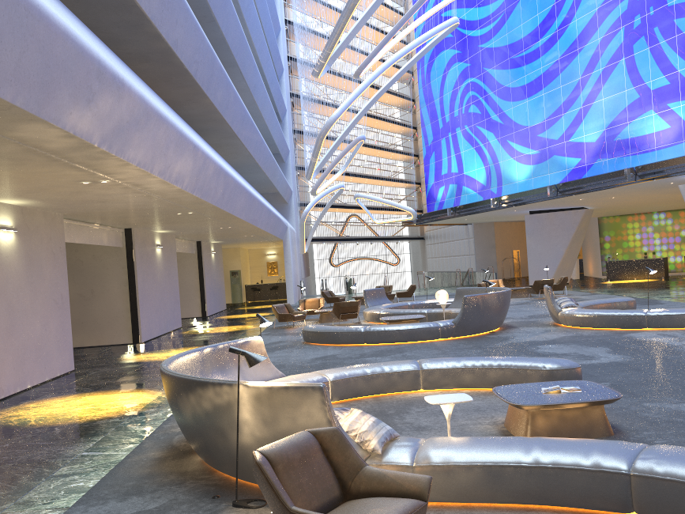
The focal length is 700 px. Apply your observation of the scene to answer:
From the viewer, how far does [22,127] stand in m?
6.90

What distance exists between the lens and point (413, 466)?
5.27 metres

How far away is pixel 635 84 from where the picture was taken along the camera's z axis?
27.7 m

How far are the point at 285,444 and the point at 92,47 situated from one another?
4809 millimetres

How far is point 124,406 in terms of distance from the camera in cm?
1051

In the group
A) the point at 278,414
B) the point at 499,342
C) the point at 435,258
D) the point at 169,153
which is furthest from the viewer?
the point at 435,258

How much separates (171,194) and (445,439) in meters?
9.05

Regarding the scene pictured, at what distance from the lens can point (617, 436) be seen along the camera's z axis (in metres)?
6.87

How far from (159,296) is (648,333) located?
49.8 ft

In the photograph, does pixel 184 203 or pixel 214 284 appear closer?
pixel 184 203

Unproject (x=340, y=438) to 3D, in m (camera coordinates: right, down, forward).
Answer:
(-0.02, 1.26, 4.85)

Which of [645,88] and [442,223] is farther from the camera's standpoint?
[442,223]

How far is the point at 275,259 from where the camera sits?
48496 millimetres

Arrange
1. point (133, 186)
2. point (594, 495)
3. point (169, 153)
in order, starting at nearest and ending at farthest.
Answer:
point (594, 495) < point (169, 153) < point (133, 186)

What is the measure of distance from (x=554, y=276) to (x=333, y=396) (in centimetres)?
3034

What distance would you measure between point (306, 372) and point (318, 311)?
11.1 metres

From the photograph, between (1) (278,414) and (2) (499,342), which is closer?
(1) (278,414)

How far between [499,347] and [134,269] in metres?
11.6

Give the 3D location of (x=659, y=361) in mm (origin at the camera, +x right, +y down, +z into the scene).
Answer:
(5013, 1658, 11045)

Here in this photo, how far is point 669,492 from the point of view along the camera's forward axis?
4543mm

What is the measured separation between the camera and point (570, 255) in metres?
37.9

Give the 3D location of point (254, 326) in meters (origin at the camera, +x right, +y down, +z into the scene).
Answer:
(-3.04, 2.40, 24.27)

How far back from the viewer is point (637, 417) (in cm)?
757
